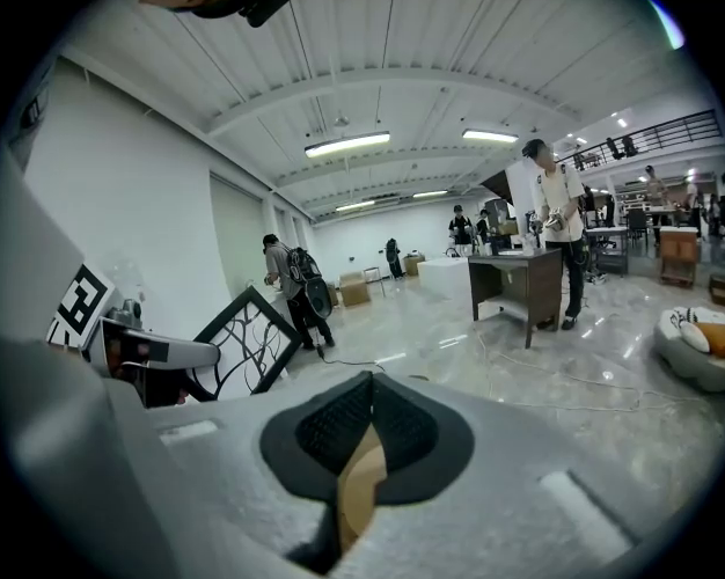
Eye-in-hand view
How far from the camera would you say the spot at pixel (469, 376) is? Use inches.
41.3 in from the camera.
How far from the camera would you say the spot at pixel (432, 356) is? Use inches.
56.2 in from the camera.
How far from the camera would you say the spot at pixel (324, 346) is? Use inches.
84.4 in from the camera.
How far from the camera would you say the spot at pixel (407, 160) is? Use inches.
115.9 in from the camera.
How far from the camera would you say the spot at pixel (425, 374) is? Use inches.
48.1 in from the camera.
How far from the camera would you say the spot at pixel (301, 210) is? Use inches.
170.4 in from the camera.
